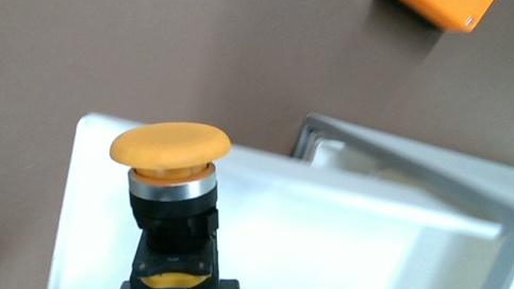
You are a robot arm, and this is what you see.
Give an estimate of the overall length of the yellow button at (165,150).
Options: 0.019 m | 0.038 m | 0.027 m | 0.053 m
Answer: 0.038 m
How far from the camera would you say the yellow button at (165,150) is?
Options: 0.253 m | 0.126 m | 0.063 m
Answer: 0.126 m
